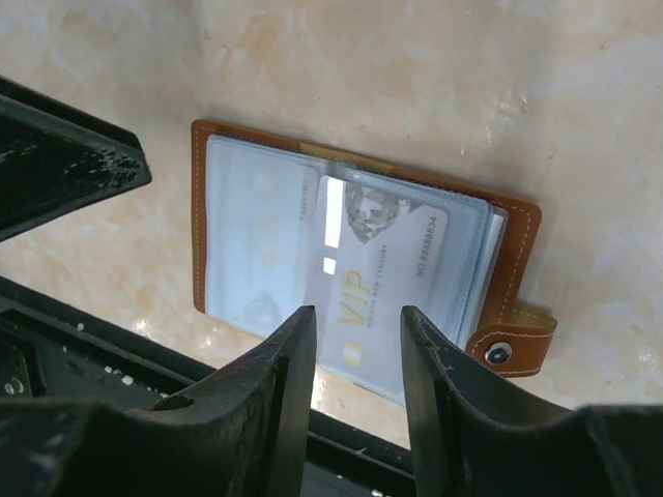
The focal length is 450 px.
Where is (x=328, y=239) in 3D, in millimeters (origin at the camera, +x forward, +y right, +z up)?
(190, -1, 4)

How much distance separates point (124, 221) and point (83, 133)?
11.4 centimetres

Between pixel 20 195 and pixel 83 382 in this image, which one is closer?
pixel 20 195

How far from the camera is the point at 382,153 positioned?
17.9cm

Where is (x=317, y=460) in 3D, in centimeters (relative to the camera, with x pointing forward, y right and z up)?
(25.1, -0.7, -11.9)

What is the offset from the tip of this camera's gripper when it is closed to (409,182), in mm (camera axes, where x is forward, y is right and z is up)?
(19, 21, 46)

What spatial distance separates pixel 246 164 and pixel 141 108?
0.075m

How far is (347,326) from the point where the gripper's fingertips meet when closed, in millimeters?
50

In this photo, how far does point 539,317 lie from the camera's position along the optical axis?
163mm

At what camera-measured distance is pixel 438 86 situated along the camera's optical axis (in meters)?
0.161

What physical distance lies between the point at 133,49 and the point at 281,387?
20.6 cm

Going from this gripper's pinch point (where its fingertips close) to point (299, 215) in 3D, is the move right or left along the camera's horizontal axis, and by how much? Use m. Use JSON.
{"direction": "left", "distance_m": 0.022}

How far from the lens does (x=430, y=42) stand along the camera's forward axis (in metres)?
0.158

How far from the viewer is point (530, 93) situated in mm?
147

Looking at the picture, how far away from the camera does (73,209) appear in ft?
0.550

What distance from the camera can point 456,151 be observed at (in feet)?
0.540

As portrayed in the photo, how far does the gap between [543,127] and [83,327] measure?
32.7 cm

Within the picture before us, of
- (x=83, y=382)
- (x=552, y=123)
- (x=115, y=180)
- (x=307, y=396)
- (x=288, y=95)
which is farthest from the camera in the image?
(x=83, y=382)

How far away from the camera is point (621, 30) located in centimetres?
13.0

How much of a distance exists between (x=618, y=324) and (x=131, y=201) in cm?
24.6

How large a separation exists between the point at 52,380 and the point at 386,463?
0.276 metres

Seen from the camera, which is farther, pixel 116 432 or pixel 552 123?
pixel 552 123

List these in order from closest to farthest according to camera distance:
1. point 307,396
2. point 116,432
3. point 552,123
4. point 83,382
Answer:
point 116,432, point 307,396, point 552,123, point 83,382

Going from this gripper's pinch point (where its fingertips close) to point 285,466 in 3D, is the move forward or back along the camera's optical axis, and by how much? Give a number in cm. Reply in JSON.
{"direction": "back", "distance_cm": 6.0}

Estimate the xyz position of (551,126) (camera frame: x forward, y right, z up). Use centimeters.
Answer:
(14.6, 7.5, 4.2)

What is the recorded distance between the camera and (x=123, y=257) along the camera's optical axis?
0.909 ft

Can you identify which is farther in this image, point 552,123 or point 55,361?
point 55,361
